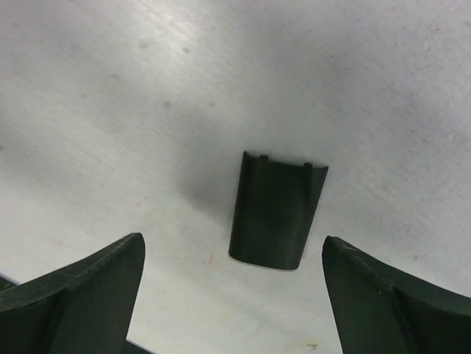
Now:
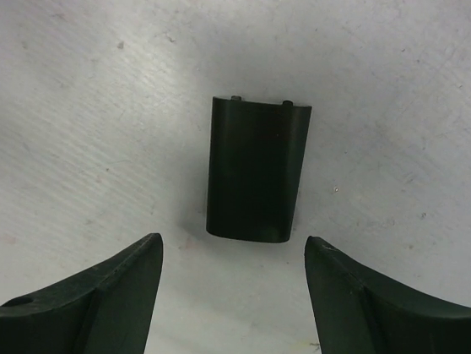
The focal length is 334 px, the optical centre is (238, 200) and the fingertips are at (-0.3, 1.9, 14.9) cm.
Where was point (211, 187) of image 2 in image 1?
[236, 224]
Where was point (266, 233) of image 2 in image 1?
[279, 263]
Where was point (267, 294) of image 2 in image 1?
[276, 304]
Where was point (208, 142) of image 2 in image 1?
[235, 185]
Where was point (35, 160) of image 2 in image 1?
[84, 185]
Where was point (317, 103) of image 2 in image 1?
[333, 165]
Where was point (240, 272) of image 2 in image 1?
[253, 286]
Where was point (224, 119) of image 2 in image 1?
[252, 174]
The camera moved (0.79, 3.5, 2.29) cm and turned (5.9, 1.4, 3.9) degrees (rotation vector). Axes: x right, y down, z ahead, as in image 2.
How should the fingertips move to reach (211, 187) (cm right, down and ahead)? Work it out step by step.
Same point in image 1: (236, 224)
Lens distortion: small
Corrected for the turn = (236, 224) rotated by (-5.9, -1.4, -3.9) degrees = (231, 259)
Parallax in y = 259 − 187 = 72 px
Pixels from centre = 259 − 200 = 59 px
Depth = (focal length × move down − pixels from centre × move ahead) / parallax = (334 × 3.5 − 59 × 2.29) / 72 = (1169 − 135.11) / 72 = 1033.89 / 72 = 14.4 cm
Right of the camera = (x − centre x) × depth / focal length = (211 − 238) × 14.4 / 334 = -1.2 cm
Down from the camera = (y − centre y) × depth / focal length = (187 − 200) × 14.4 / 334 = -0.6 cm
Offset = (right, down, depth) − fingertips = (-1.2, -0.6, 14.4) − (-0.3, 1.9, 14.9) = (-0.9, -2.5, -0.5) cm
If I closed now, would that point be between the fingertips? no
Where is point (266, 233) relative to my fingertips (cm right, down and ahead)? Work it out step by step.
Same point in image 1: (279, 263)
Lens distortion: small
Corrected for the turn = (279, 263) rotated by (-5.9, -1.4, -3.9) degrees = (277, 296)
Parallax in y = 296 − 233 = 63 px
Pixels from centre = 296 − 200 = 96 px
Depth = (focal length × move down − pixels from centre × move ahead) / parallax = (334 × 3.5 − 96 × 2.29) / 63 = (1169 − 219.84) / 63 = 949.16 / 63 = 15.1 cm
Right of the camera = (x − centre x) × depth / focal length = (266 − 238) × 15.1 / 334 = 1.3 cm
Down from the camera = (y − centre y) × depth / focal length = (233 − 200) × 15.1 / 334 = 1.5 cm
Offset = (right, down, depth) − fingertips = (1.3, 1.5, 15.1) − (-0.3, 1.9, 14.9) = (1.6, -0.4, 0.2) cm
If I closed now, would that point be between the fingertips? yes
